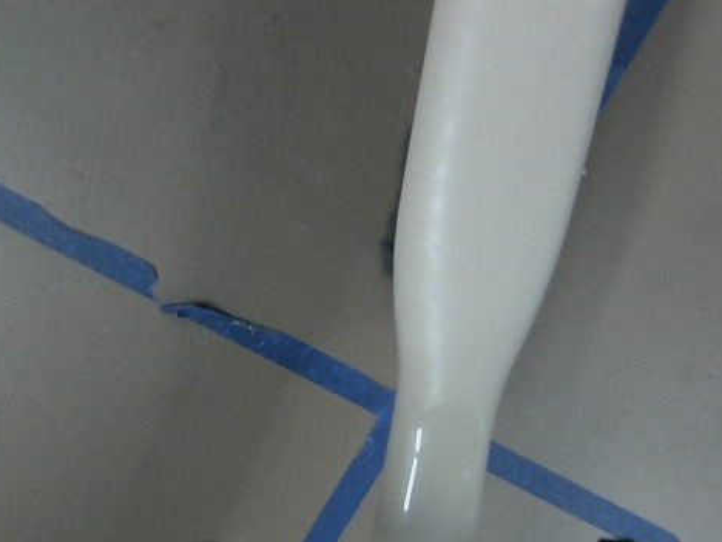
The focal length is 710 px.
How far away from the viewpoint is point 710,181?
0.208 meters

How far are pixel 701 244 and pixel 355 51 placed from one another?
0.116 metres

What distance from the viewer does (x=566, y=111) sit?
156 mm

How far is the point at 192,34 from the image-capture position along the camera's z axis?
197mm

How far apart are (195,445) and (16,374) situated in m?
0.058

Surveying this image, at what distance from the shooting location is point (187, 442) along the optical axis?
221mm

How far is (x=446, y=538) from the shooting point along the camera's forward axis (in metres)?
0.165

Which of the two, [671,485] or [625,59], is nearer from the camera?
[625,59]

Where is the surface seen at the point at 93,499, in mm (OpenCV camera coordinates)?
(-86, 73, 225)

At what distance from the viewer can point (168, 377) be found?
217 mm

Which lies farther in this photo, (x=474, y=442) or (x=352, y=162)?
(x=352, y=162)

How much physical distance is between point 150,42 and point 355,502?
0.151 m

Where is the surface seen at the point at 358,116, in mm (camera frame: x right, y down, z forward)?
(-1, -43, 203)

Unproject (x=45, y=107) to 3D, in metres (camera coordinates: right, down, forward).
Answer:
(-0.088, -0.045, 0.200)

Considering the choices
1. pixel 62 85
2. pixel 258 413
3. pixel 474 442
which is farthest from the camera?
pixel 258 413

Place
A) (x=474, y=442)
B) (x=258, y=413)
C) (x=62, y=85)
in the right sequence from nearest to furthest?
(x=474, y=442) < (x=62, y=85) < (x=258, y=413)

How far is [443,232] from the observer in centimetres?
15.7

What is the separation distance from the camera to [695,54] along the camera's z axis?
0.201 m

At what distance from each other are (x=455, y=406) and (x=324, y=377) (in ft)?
0.214

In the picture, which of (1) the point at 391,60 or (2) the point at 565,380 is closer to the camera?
(1) the point at 391,60

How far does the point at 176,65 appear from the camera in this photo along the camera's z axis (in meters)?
0.199

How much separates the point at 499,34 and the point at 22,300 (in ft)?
0.504

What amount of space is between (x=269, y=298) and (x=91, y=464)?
0.078m
